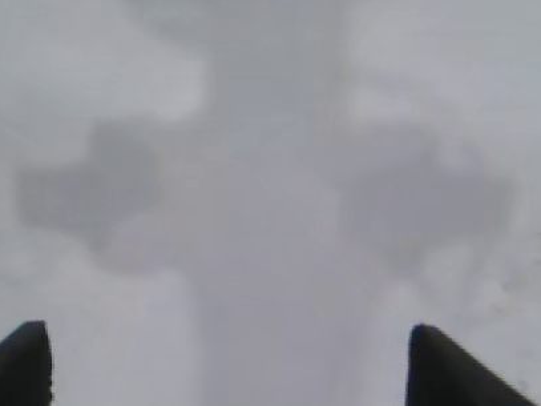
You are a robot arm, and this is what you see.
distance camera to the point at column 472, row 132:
227 mm
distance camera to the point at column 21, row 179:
228 mm
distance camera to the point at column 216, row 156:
227 mm
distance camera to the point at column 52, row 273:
236 mm
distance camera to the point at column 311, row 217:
233 mm
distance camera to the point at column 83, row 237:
233 mm
